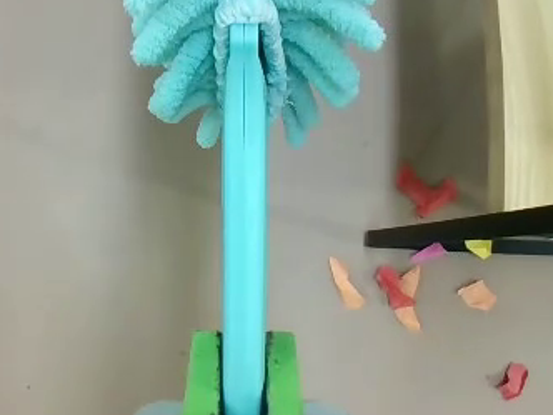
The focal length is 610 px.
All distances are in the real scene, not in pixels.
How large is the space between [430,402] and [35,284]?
0.261m

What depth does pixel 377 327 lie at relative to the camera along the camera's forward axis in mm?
381

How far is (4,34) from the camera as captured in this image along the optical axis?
332 millimetres

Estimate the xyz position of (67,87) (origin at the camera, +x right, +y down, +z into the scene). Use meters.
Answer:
(-0.120, -0.070, 0.334)

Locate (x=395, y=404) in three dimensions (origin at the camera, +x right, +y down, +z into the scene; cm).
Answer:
(8.0, 12.7, 37.7)

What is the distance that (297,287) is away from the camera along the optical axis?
370 millimetres

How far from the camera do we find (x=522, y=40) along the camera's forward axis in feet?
0.782

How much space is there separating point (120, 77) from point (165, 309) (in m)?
0.135

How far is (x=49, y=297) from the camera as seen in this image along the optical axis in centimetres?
32.4

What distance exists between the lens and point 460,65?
0.408m

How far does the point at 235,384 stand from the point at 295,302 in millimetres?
246

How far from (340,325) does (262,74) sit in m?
0.270

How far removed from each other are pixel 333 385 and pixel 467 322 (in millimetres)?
100

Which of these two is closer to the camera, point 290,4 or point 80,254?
point 290,4

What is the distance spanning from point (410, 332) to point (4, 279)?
0.833 feet

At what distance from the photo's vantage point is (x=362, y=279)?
38.1 cm

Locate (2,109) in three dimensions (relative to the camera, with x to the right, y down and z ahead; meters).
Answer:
(-0.160, -0.058, 0.328)

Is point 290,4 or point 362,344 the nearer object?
point 290,4

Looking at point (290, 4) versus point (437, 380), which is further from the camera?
point (437, 380)

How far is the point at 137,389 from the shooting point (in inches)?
12.80

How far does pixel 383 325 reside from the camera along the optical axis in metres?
0.382
